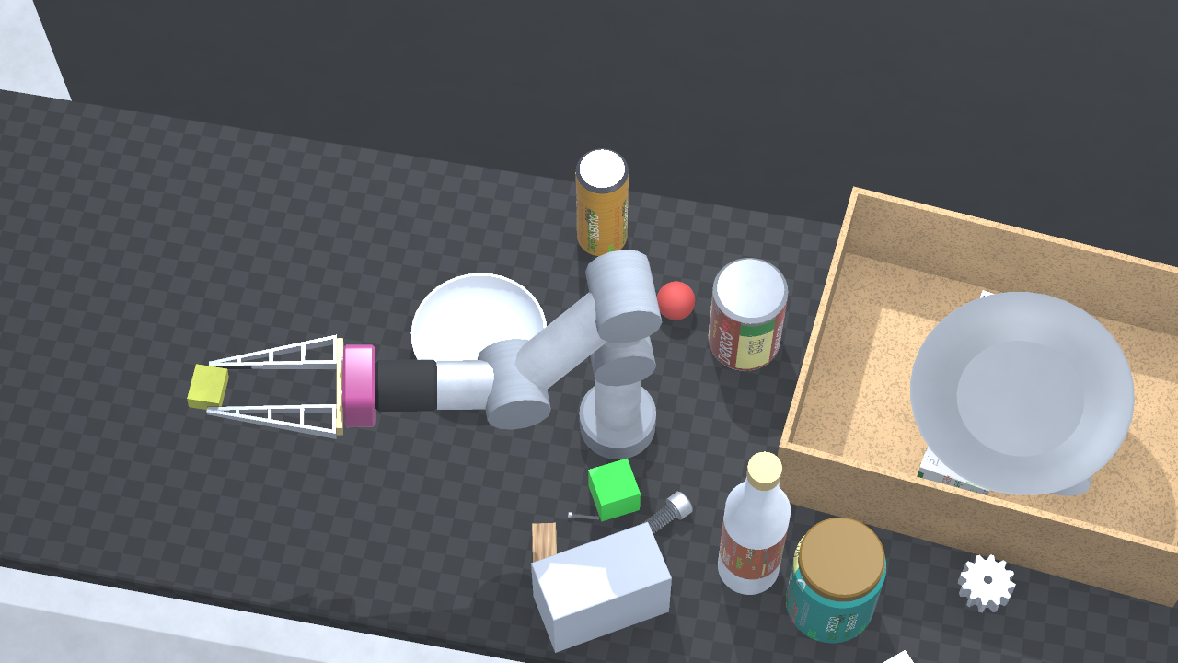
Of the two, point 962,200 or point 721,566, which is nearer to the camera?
point 721,566

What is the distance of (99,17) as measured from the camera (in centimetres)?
272.2

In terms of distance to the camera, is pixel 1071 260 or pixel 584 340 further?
pixel 1071 260

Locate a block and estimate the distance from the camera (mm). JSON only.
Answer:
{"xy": [614, 489], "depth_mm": 2038}

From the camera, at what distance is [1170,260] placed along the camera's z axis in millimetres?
2739

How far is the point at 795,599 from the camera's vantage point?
6.441 ft

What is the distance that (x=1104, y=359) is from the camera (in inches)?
79.94

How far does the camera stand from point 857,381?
213.3 centimetres

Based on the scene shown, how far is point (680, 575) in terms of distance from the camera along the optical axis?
2038 millimetres

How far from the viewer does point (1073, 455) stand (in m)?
2.00

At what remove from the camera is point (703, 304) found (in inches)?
85.81

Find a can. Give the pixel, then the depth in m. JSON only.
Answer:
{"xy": [602, 202], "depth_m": 2.106}

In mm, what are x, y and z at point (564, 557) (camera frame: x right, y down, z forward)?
(-23, 210, 1951)

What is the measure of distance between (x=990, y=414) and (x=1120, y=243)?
30.82 inches

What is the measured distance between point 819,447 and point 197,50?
43.16 inches

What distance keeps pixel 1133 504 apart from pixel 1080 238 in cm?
73.6

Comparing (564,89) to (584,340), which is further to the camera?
(564,89)

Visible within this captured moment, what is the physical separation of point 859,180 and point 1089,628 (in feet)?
2.83

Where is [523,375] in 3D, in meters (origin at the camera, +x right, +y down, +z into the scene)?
(-0.059, 0.039, 1.889)
